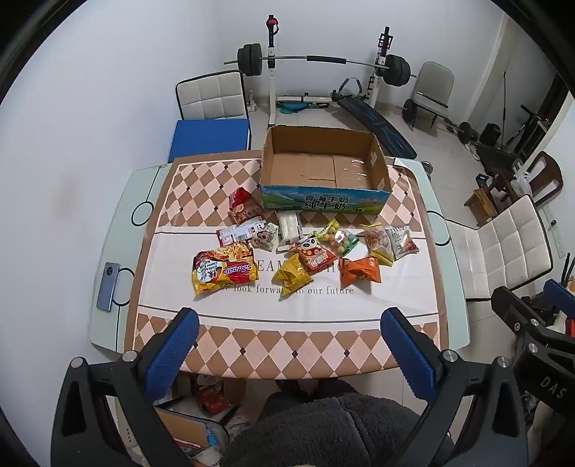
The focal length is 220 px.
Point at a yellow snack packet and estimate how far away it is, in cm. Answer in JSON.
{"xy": [292, 273], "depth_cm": 37.5}
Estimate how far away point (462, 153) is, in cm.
176.1
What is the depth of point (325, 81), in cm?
169.5
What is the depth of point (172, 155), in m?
0.82
